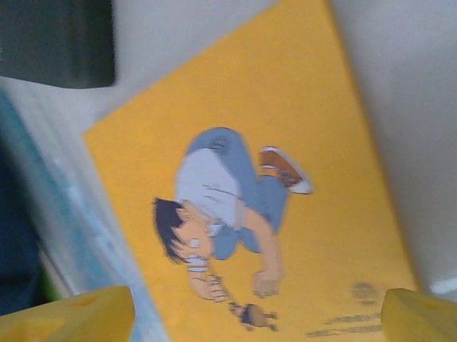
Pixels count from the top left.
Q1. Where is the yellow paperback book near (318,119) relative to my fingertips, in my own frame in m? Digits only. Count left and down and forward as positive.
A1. -0.022, -0.044, +0.045

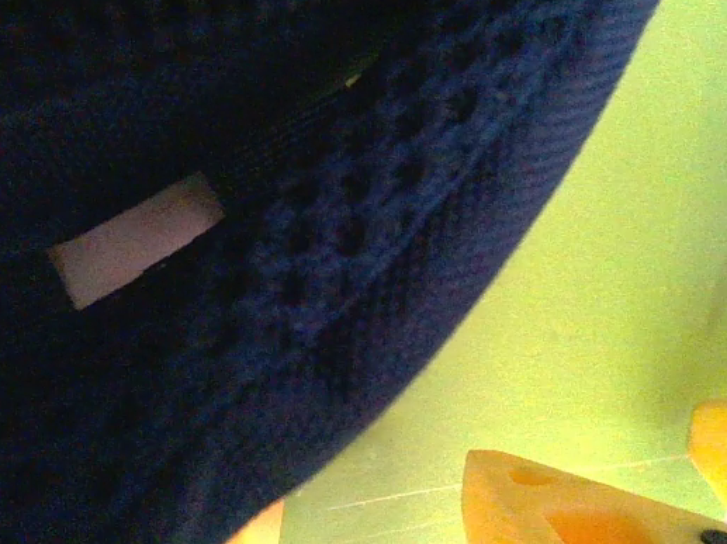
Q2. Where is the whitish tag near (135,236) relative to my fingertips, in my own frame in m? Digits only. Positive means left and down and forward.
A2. +0.032, -0.042, +0.006

